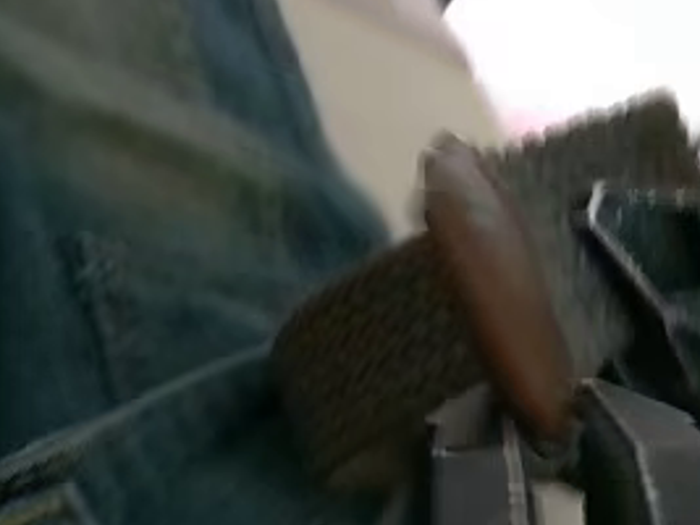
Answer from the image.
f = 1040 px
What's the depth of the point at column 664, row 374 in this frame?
approximately 12.7cm
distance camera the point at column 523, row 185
approximately 12.7cm
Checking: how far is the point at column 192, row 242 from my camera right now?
approximately 26.0cm
